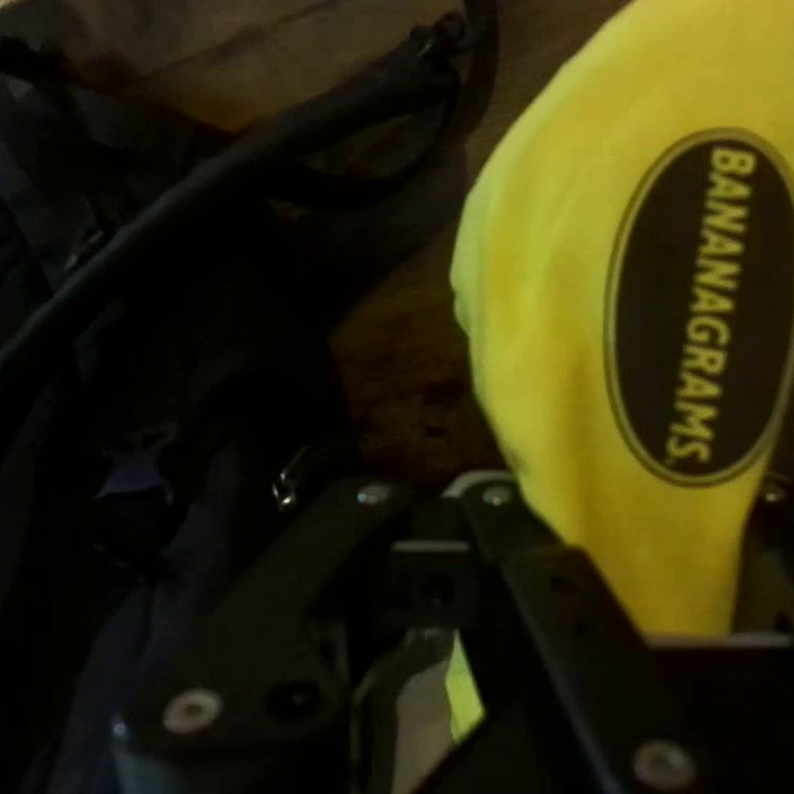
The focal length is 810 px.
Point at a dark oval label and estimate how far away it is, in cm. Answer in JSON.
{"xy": [704, 275], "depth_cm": 11.4}
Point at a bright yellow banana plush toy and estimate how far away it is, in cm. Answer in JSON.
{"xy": [635, 264], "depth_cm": 11.4}
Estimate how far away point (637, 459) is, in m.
0.117
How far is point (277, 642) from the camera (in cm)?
9.2
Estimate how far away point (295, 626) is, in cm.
9.5
